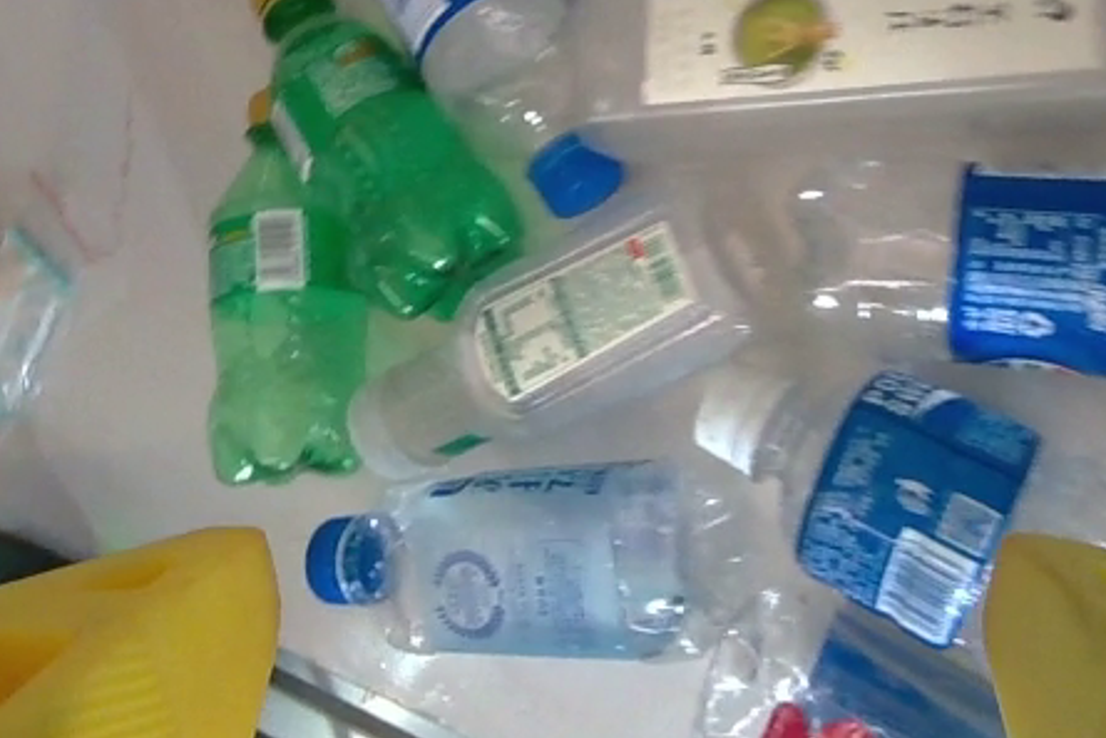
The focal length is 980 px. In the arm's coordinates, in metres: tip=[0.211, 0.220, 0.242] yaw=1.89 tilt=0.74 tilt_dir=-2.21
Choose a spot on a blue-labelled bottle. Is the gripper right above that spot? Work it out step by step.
Blue-labelled bottle: pixel (910, 505)
Where the gripper would land: (949, 436)
Offset right in the image ≈ -0.008 m
Offset up in the image ≈ -0.016 m
Image right, in the arm's axes = (cos(yaw), sin(yaw)) = (cos(1.89), sin(1.89)) = (-0.314, 0.949)
Image up, in the arm's axes = (-sin(yaw), cos(yaw)) = (-0.949, -0.314)
Move = offset right × image right + offset up × image up = -0.008 × (-0.314, 0.949) + (-0.016) × (-0.949, -0.314) = (0.018, -0.003) m
Goal = tip + move = (0.211, 0.220) + (0.018, -0.003) = (0.229, 0.217) m
Length of the move = √(0.018² + (-0.003)²) = 0.018 m
Lined up (within 0.02 m)? 0.018 < 0.02, so yes
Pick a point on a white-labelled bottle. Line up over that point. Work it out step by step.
White-labelled bottle: pixel (575, 331)
Where the gripper would land: (949, 436)
Offset right in the image ≈ -0.107 m
Offset up in the image ≈ 0.027 m
Image right, in the arm's axes = (cos(yaw), sin(yaw)) = (cos(1.89), sin(1.89)) = (-0.314, 0.949)
Image up, in the arm's axes = (-sin(yaw), cos(yaw)) = (-0.949, -0.314)
Move = offset right × image right + offset up × image up = -0.107 × (-0.314, 0.949) + 0.027 × (-0.949, -0.314) = (0.008, -0.110) m
Goal = tip + move = (0.211, 0.220) + (0.008, -0.110) = (0.219, 0.110) m
Length of the move = √(0.008² + (-0.110)²) = 0.110 m
Lined up before the move (within 0.02 m)? 0.110 ≥ 0.02, so no
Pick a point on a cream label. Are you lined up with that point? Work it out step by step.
Cream label: pixel (898, 21)
Where the gripper would land: (949, 436)
Offset right in the image ≈ -0.008 m
Offset up in the image ≈ 0.108 m
Image right, in the arm's axes = (cos(yaw), sin(yaw)) = (cos(1.89), sin(1.89)) = (-0.314, 0.949)
Image up, in the arm's axes = (-sin(yaw), cos(yaw)) = (-0.949, -0.314)
Move = offset right × image right + offset up × image up = -0.008 × (-0.314, 0.949) + 0.108 × (-0.949, -0.314) = (-0.100, -0.042) m
Goal = tip + move = (0.211, 0.220) + (-0.100, -0.042) = (0.111, 0.178) m
Length of the move = √((-0.100)² + (-0.042)²) = 0.108 m
Lined up (within 0.02 m)? 0.108 ≥ 0.02, so no
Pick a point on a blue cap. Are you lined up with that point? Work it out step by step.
Blue cap: pixel (346, 560)
Where the gripper would land: (949, 436)
Offset right in the image ≈ -0.212 m
Offset up in the image ≈ -0.055 m
Image right, in the arm's axes = (cos(yaw), sin(yaw)) = (cos(1.89), sin(1.89)) = (-0.314, 0.949)
Image up, in the arm's axes = (-sin(yaw), cos(yaw)) = (-0.949, -0.314)
Move = offset right × image right + offset up × image up = -0.212 × (-0.314, 0.949) + (-0.055) × (-0.949, -0.314) = (0.119, -0.184) m
Goal = tip + move = (0.211, 0.220) + (0.119, -0.184) = (0.330, 0.036) m
Length of the move = √(0.119² + (-0.184)²) = 0.219 m
Lined up (within 0.02 m)? 0.219 ≥ 0.02, so no
